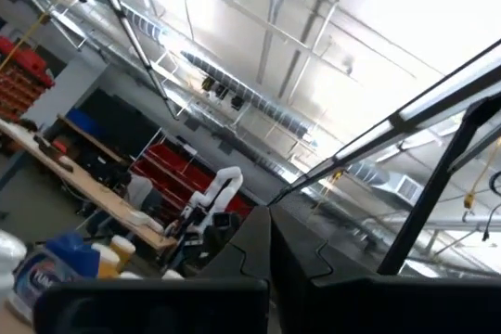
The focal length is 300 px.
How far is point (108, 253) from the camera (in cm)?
43.9
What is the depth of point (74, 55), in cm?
485.2
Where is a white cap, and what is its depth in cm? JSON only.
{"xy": [108, 255], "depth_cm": 43.6}
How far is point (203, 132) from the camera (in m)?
4.819
